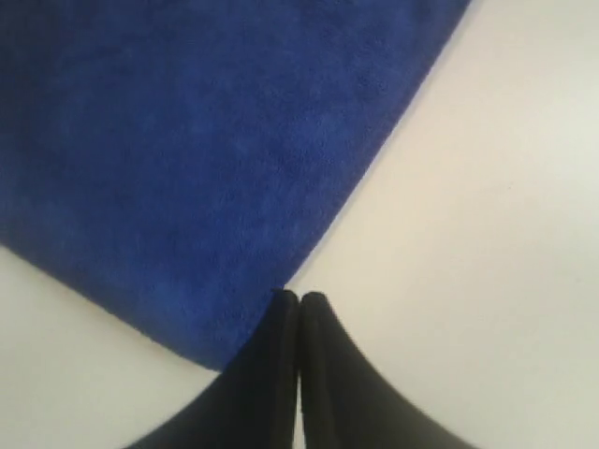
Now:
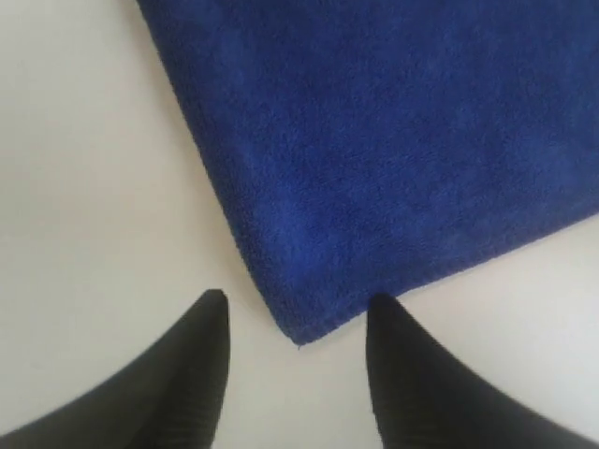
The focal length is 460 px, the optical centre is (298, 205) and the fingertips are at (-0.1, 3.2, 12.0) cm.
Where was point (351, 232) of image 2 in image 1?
[223, 272]
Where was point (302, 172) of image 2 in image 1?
[159, 259]
